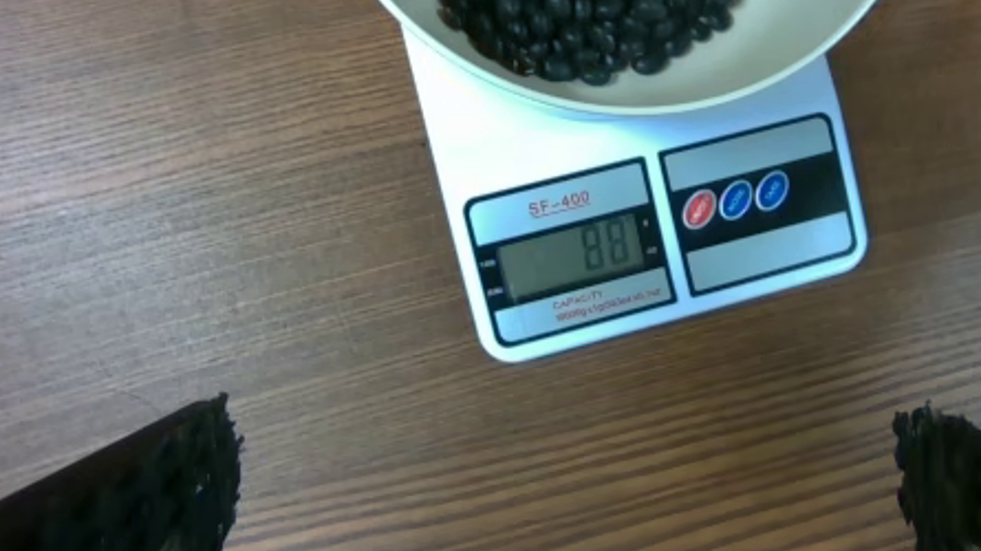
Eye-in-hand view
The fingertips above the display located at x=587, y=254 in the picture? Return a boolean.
false
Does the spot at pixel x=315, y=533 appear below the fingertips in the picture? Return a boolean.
true
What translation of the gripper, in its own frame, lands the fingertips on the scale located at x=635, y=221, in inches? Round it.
right: 1in; down: 2in; forward: 6in
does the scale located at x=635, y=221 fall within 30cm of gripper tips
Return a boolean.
true
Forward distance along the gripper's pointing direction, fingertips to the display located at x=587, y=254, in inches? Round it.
around 6in
